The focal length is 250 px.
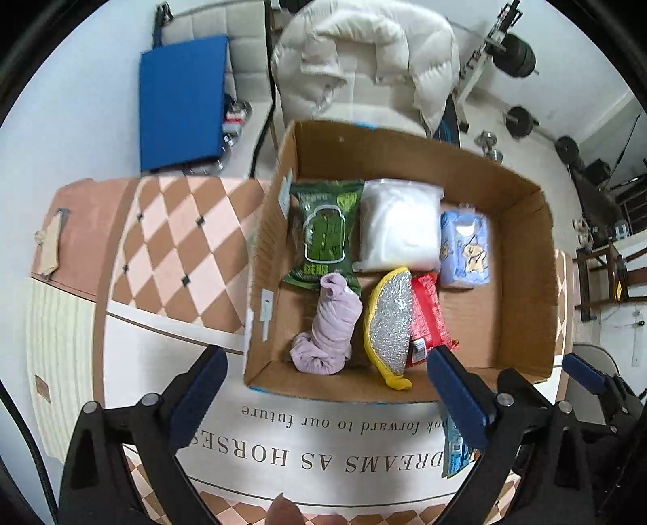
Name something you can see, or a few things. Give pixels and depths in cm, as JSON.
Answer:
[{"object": "rolled purple cloth", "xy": [330, 329], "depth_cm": 22.1}, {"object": "lettered tablecloth", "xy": [307, 444], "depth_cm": 25.2}, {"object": "red packet", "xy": [429, 319], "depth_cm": 25.1}, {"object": "cardboard box", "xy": [526, 283], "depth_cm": 25.2}, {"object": "green packet", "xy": [326, 234], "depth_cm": 23.6}, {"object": "blue tissue pack", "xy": [463, 250], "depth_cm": 26.6}]

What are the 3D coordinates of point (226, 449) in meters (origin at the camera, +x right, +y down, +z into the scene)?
(-0.129, 0.226, 0.243)

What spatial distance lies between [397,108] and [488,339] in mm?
781

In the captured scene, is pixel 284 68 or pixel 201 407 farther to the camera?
pixel 284 68

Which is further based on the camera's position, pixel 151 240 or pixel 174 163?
pixel 174 163

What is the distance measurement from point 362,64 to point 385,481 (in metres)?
0.968

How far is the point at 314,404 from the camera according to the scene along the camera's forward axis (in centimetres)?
26.3

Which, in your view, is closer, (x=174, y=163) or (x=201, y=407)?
(x=201, y=407)

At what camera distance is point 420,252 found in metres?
0.249

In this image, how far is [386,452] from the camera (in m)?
0.255

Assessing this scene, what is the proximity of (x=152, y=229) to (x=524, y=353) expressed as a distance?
533 mm

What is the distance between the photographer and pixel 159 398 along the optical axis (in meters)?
0.063

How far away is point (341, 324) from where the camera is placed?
22.1 centimetres

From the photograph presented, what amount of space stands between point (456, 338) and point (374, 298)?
14.1cm

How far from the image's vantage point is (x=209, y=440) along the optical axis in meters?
0.243

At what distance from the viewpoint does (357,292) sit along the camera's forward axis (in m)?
0.258

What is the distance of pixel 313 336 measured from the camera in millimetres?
234

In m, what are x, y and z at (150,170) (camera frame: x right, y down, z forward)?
(-0.556, -0.329, 0.589)
